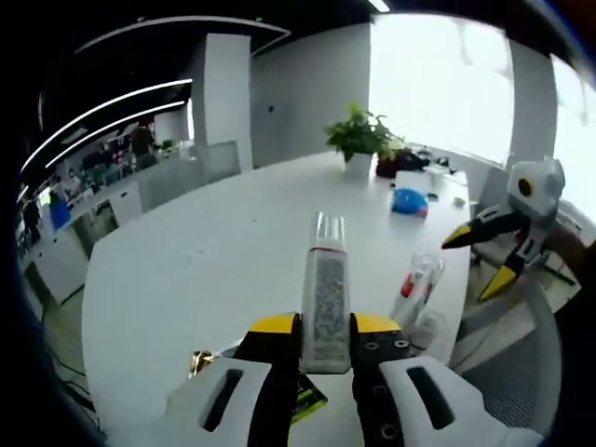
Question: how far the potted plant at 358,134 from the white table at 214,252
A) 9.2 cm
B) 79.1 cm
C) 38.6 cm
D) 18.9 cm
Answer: B

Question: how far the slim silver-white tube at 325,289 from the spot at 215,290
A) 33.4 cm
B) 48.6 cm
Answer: A

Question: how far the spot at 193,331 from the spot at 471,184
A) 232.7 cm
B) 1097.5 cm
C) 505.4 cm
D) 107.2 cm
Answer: A

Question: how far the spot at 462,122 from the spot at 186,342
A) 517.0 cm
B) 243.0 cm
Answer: B

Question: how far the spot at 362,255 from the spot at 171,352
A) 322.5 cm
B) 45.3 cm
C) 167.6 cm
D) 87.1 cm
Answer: B

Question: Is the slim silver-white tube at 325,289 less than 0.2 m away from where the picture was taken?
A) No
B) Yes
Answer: B

